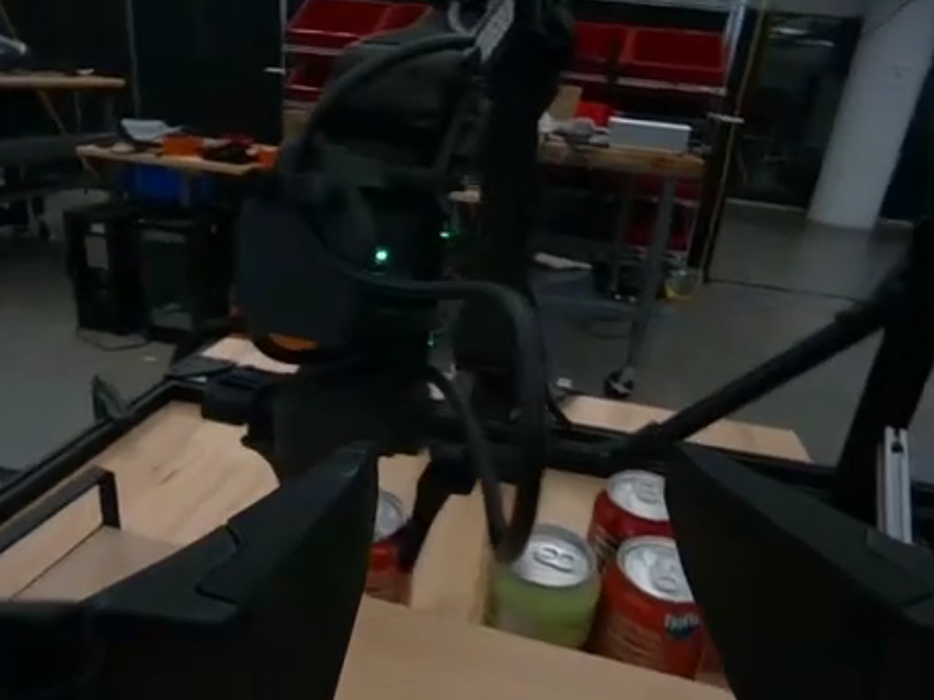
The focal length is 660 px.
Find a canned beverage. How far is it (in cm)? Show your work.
Location: (542, 593)
Edges: (494, 569), (598, 596)
Size in the image = sqrt((598 - 494)**2 + (596 - 569)**2) = 107 px
True size ~ 5.9 cm
Distance = focal length * true size / size in the image = 660 * 5.9 / 107 = 36.4 cm
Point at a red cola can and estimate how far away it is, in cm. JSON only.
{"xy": [385, 580], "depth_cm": 36.2}
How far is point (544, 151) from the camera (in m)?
2.386
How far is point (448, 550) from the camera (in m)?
0.545
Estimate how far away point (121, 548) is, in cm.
30.6
